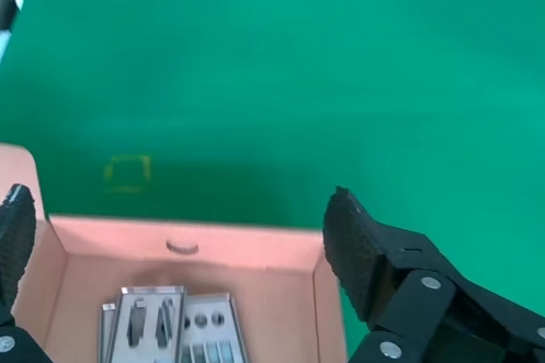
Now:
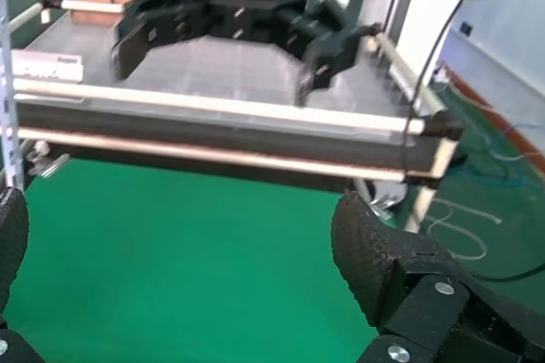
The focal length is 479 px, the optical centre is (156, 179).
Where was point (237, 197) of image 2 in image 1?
out of view
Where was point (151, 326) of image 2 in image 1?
[239, 95]
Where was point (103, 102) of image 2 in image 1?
out of view
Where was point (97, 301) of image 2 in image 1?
[160, 79]
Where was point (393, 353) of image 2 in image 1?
on the gripper
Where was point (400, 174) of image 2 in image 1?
out of view
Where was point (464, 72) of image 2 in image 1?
out of view
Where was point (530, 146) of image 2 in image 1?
out of view
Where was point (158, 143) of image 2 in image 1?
out of view
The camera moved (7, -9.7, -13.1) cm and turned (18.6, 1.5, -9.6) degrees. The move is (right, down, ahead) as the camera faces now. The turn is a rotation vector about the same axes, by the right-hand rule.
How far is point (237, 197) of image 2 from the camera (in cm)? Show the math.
Match in image 1: out of view, so can't triangulate
Depth ~ 79.3 cm
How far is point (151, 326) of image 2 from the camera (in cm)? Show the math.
Match in image 1: (239, 95)
Lens distortion: small
Corrected for the turn = (239, 95) rotated by (-18.6, -1.5, 9.6) degrees = (226, 265)
Shift in x = 226 - 151 = 75 px
Pixels from centre = 226 - 156 = 70 px
Depth = (focal length * move right - pixels from centre * move ahead) / shift = (479 * 7 - 70 * (-13.1)) / 75 = (3353 - (-917)) / 75 = 4270 / 75 = 56.9 cm
